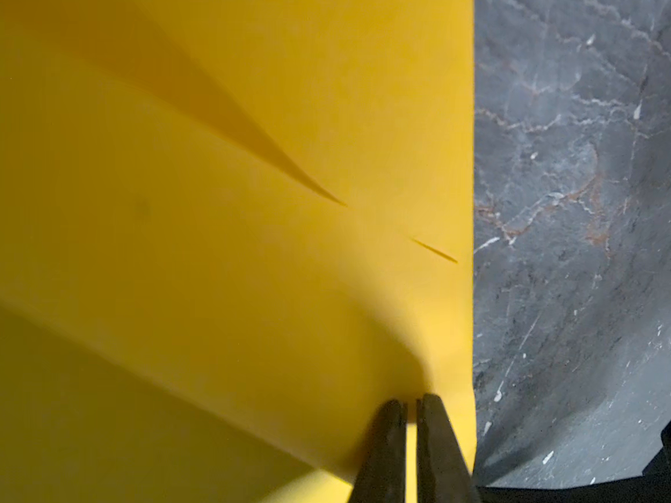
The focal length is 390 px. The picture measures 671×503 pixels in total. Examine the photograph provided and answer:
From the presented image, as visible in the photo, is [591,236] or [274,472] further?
[591,236]

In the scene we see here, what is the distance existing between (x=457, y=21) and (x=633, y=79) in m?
0.067

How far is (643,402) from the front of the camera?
0.241 metres

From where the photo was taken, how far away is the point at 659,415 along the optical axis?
288mm

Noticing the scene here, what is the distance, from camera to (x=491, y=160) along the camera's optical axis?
0.078 metres

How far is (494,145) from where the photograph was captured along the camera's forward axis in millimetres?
77

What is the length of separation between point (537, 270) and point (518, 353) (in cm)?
2.9

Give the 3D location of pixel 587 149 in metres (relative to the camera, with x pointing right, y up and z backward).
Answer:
(0.068, 0.026, -0.092)

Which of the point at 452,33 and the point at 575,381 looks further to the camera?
the point at 575,381

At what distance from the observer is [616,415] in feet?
0.714

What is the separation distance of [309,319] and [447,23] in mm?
53

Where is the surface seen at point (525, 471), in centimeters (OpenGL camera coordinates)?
(8.6, -9.1, -17.2)

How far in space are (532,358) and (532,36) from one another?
0.099m

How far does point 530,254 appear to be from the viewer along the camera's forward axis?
0.101m

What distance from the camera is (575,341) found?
0.139 meters

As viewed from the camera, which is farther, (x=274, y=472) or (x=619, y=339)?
(x=619, y=339)

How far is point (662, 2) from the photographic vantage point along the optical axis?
80 millimetres

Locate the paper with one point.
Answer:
(156, 112)
